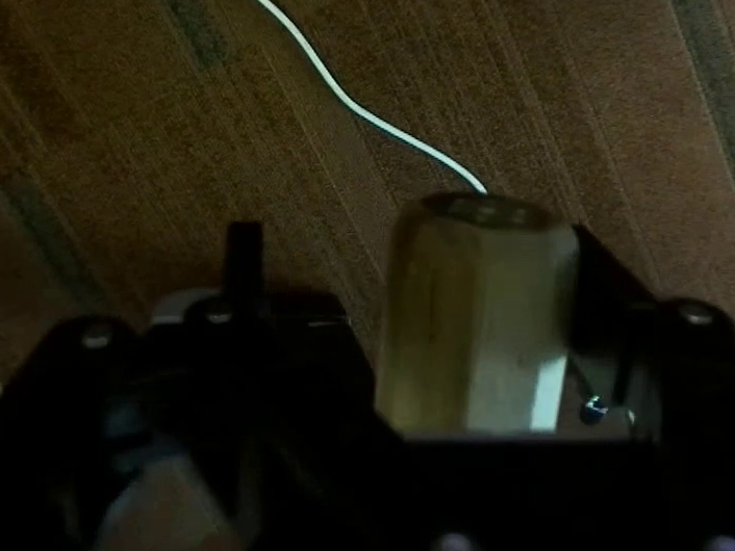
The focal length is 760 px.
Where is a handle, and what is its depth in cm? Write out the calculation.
Position in the image: (472, 321)
Opposite edges: (384, 307), (567, 327)
Size in the image = √((567 − 384)² + (327 − 307)²) = 184 px
Actual size ≈ 3.5 cm
Depth = focal length × actual size ÷ size in the image = 760 × 3.5 ÷ 184 = 14.5 cm
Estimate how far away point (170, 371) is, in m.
0.12
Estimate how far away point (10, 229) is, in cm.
98.5
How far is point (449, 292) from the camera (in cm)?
14.5
